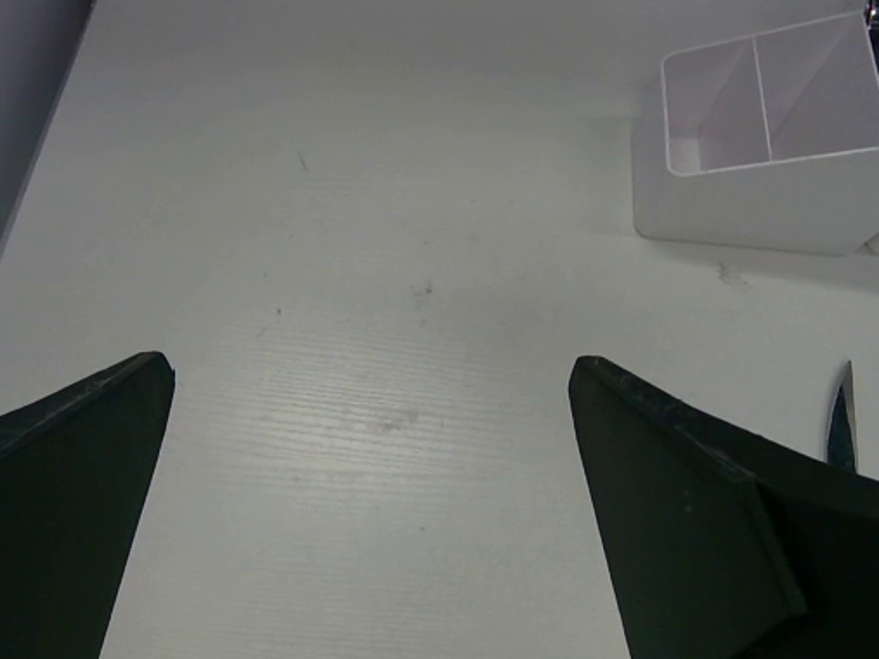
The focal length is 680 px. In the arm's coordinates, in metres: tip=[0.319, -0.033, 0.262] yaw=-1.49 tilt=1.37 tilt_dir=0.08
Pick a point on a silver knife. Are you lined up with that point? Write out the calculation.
Silver knife: pixel (843, 415)
Where the gripper would land if lowered vertically: (388, 537)
Error right in the picture ≈ 0.263 m
Error up in the picture ≈ 0.065 m
Picture right, in the arm's axes = (cos(yaw), sin(yaw)) = (cos(-1.49), sin(-1.49)) = (0.081, -0.997)
Picture up, in the arm's axes = (-sin(yaw), cos(yaw)) = (0.997, 0.081)
Move = error right * picture right + error up * picture up = 0.263 * (0.081, -0.997) + 0.065 * (0.997, 0.081) = (0.086, -0.257) m
New position = tip + move = (0.319, -0.033) + (0.086, -0.257) = (0.405, -0.290) m
Length of the move = sqrt(0.086^2 + (-0.257)^2) = 0.271 m
Lined up (within 0.02 m)? 0.271 >= 0.02, so no
